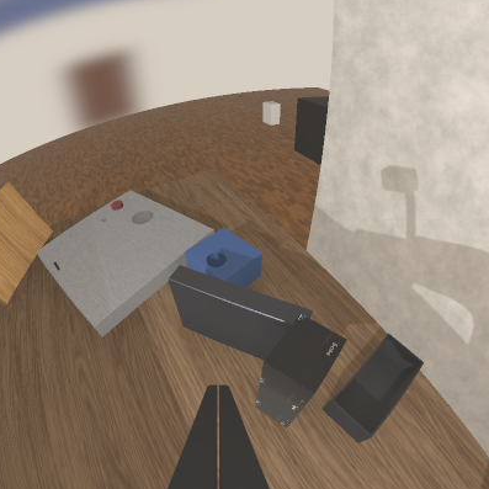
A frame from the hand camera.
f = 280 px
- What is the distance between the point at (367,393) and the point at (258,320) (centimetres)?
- About 15.1 centimetres
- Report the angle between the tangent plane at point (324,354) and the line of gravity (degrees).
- About 90°
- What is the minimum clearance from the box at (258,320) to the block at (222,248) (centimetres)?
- About 3.0 centimetres
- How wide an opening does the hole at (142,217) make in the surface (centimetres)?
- About 3.8 centimetres
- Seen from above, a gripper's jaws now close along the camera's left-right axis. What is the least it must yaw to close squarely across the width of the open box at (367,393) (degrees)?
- About 50°
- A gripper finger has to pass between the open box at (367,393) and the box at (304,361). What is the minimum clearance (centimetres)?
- About 1.9 centimetres
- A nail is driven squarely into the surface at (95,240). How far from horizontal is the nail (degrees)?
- About 90°
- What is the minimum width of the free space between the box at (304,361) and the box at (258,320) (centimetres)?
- About 0.8 centimetres
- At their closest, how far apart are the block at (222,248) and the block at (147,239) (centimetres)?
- About 1.4 centimetres
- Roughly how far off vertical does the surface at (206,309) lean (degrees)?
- About 0°
